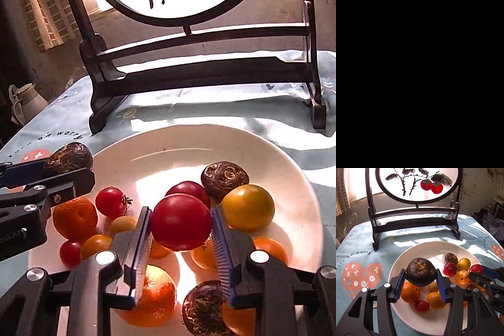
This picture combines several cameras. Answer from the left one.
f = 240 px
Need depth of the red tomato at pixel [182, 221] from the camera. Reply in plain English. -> That's 10.7 cm.
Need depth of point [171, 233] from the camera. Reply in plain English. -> That's 10.7 cm.
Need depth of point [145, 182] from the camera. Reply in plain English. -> That's 25.7 cm.
